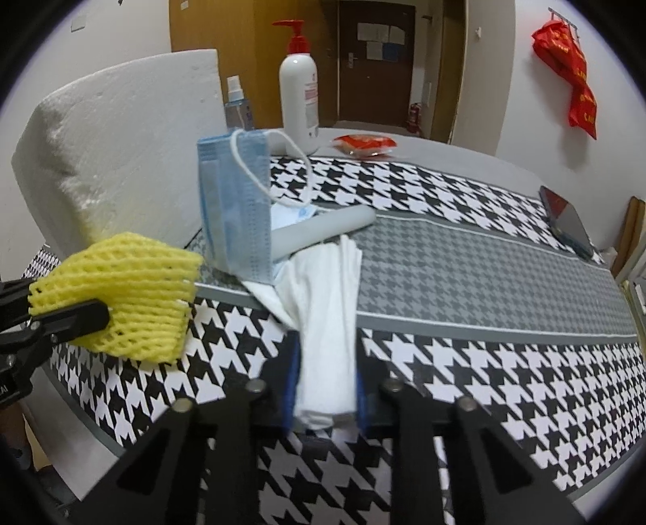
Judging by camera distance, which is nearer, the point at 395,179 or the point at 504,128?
the point at 395,179

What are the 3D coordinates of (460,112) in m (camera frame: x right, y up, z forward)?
(1.019, 1.216, 1.342)

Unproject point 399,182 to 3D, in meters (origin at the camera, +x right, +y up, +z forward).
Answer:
(0.087, 0.105, 0.259)

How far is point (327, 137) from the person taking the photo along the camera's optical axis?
0.371 m

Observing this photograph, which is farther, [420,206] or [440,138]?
[440,138]

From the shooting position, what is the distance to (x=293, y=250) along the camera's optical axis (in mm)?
167

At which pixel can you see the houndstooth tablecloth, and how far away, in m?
(504, 383), 0.106 m

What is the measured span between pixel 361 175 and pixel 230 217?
0.187 meters

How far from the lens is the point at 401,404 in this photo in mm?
70

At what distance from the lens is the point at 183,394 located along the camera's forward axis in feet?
0.358

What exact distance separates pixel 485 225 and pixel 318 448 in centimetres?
23.8

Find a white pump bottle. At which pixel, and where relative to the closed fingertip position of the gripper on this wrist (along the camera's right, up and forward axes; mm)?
(298,93), offset (-31, 256, 111)

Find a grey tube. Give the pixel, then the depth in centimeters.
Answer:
(323,232), 17.8 centimeters

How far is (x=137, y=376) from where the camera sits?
0.367 feet

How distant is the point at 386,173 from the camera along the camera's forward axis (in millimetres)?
274

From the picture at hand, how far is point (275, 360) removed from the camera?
9.4cm

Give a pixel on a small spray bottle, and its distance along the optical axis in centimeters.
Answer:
[238,105], 28.5 centimeters

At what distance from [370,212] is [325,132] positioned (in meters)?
0.281

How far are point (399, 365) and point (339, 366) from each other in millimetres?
46

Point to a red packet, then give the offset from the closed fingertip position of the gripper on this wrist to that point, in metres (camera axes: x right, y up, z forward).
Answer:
(363, 144), offset (0.051, 0.206, 0.159)

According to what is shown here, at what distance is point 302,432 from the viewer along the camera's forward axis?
0.100 m

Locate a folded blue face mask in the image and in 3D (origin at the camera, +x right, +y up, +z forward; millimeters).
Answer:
[236,206], at (-48, 38, 127)

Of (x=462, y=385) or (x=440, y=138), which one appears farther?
(x=440, y=138)
